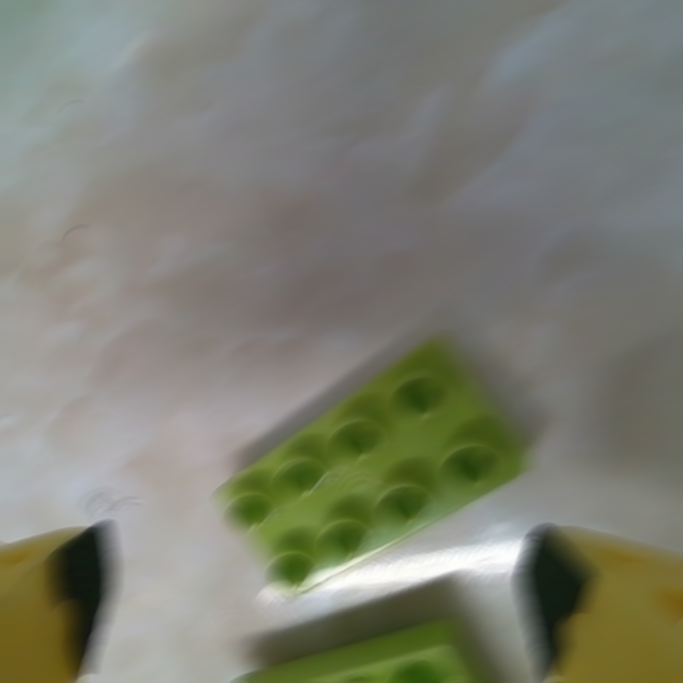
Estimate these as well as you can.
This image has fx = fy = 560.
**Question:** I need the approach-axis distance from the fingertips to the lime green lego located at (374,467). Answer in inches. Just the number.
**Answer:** 1.0

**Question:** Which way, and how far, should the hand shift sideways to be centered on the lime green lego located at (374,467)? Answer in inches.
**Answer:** 0.5 to the right

